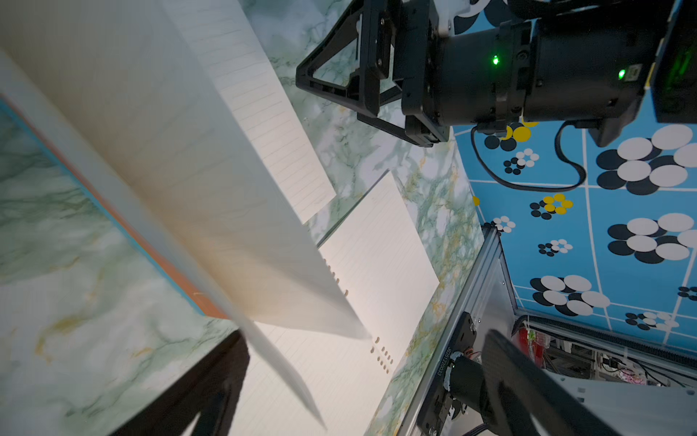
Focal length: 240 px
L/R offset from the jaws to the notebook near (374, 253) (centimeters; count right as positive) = 1.9
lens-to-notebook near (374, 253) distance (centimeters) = 30.9
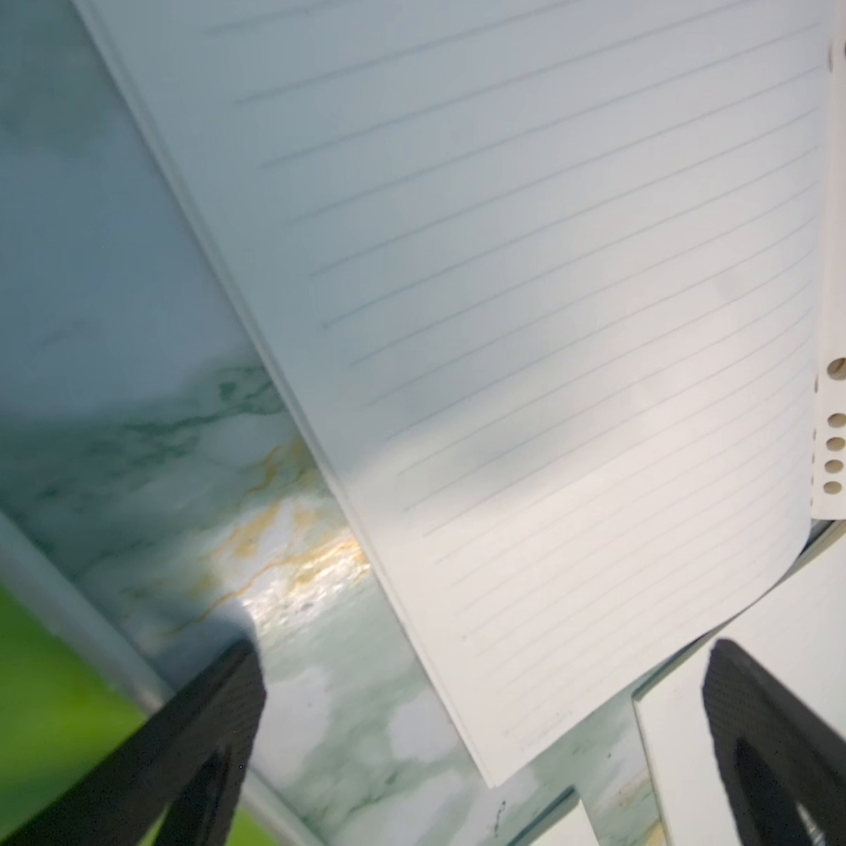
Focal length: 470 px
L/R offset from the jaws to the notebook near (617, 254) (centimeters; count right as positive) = 3.2
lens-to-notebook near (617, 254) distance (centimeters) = 10.5
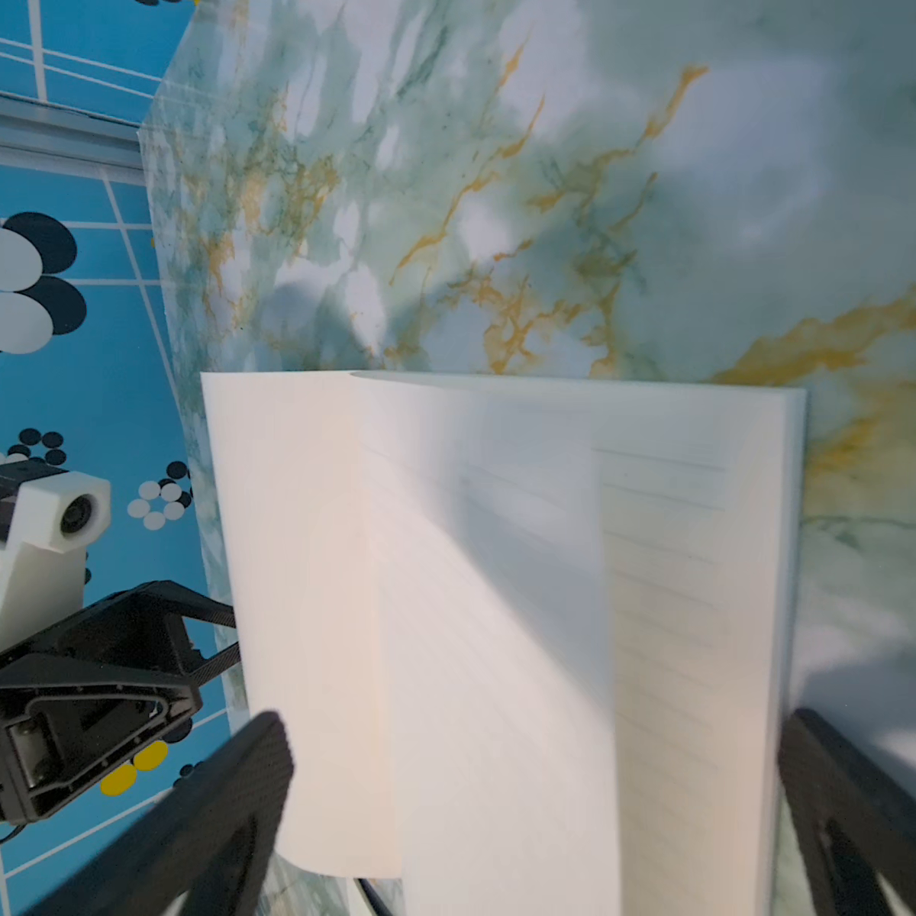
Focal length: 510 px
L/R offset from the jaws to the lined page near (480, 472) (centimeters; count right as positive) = -1.0
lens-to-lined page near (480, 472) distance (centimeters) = 14.4
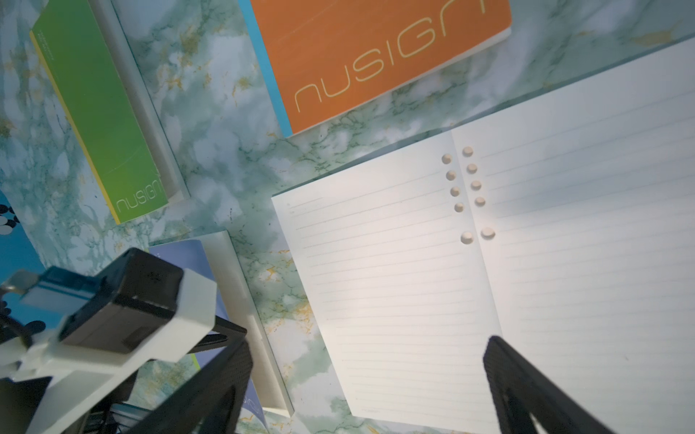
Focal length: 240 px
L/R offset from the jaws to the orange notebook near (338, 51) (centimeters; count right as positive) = -1.3
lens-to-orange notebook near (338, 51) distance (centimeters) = 15.0
